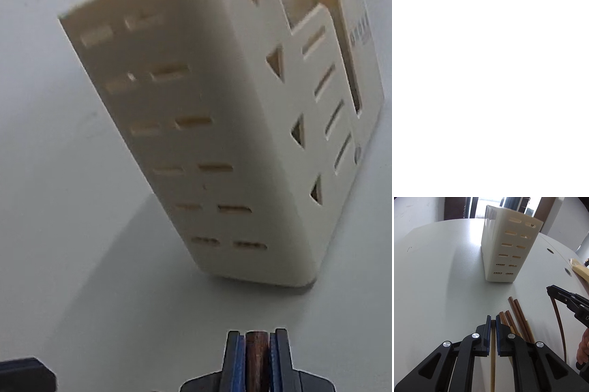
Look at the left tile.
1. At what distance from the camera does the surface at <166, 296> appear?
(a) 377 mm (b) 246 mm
(b)
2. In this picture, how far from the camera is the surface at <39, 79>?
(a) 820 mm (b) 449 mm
(a)
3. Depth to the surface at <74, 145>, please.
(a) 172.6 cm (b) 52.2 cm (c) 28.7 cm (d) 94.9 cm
(b)
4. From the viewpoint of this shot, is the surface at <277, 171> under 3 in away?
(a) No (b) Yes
(a)
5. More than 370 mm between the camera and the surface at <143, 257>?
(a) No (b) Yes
(a)
